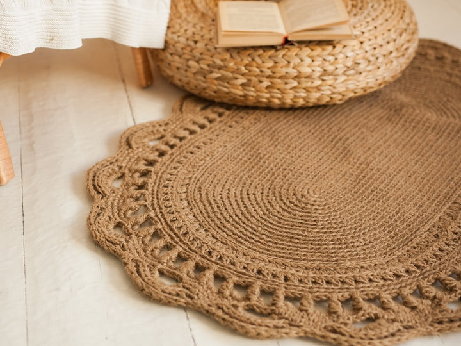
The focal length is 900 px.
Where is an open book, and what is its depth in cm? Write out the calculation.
Location: (283, 19)
Edge pixels: (216, 25), (347, 14)
Apparent size = √((347 - 216)² + (25 - 14)²) = 131 px
True size ≈ 25.9 cm
Depth = focal length · true size / apparent size = 900 · 25.9 / 131 = 177.9 cm
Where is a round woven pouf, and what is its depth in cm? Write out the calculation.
Location: (288, 61)
Edge pixels: (150, 51), (416, 47)
Apparent size = √((416 - 150)² + (51 - 47)²) = 266 px
True size ≈ 53.0 cm
Depth = focal length · true size / apparent size = 900 · 53.0 / 266 = 179.3 cm
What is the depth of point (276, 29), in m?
1.75
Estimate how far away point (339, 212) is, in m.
1.61
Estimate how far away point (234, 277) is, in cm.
148.8
